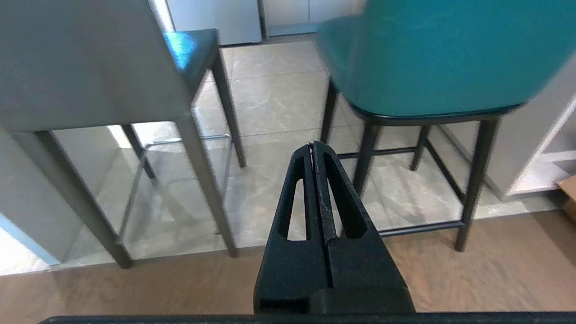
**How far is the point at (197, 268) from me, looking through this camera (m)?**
0.903 m

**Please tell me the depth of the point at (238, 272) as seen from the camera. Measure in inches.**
34.9 in

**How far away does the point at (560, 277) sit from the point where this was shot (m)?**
0.821 m

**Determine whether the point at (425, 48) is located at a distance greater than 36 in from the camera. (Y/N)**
N

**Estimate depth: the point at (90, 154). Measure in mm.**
1138 mm

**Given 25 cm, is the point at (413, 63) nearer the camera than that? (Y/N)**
N

